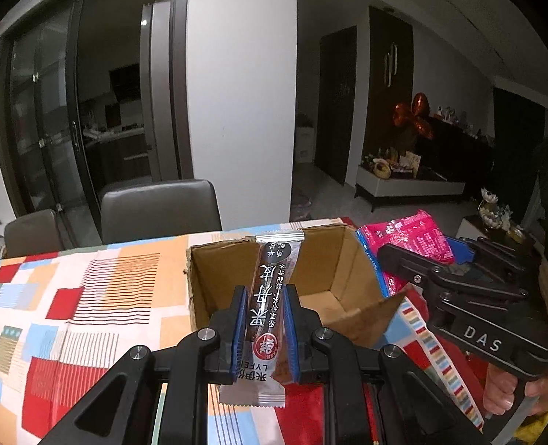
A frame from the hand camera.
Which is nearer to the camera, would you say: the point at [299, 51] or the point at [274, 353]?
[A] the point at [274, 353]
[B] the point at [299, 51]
A
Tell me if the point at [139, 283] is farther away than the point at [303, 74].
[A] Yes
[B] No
B
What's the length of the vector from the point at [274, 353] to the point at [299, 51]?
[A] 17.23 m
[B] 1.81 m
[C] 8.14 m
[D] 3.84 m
D
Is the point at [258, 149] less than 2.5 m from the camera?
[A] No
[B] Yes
B
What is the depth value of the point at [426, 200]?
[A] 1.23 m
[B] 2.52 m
B
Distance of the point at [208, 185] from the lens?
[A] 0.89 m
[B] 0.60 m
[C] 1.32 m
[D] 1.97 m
B
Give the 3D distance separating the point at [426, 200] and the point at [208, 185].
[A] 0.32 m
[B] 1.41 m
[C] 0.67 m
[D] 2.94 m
D
